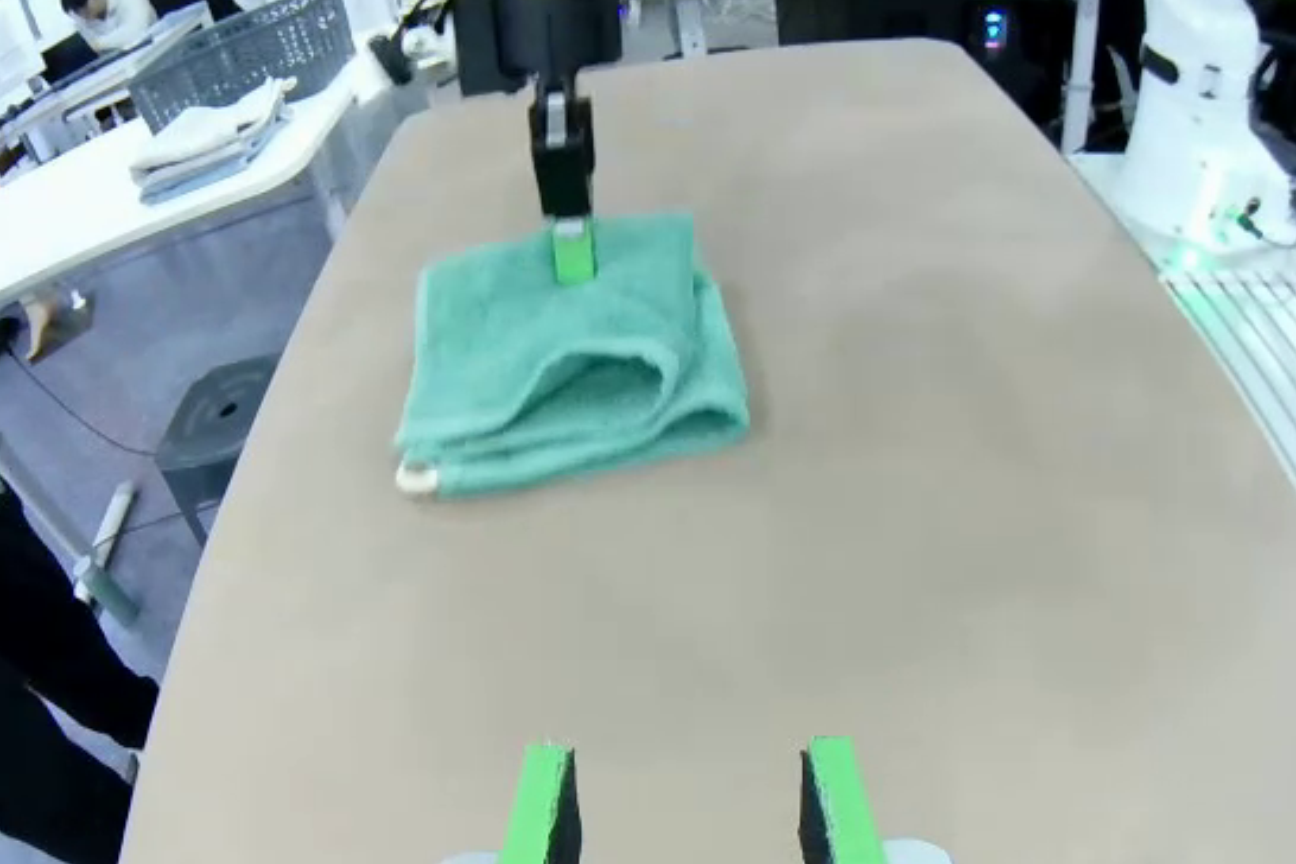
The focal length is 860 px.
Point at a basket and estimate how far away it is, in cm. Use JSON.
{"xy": [295, 36], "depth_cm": 88.9}
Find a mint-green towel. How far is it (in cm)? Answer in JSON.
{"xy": [542, 378], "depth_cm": 43.4}
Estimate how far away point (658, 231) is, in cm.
51.6
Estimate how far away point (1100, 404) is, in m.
0.42
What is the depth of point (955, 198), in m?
0.56
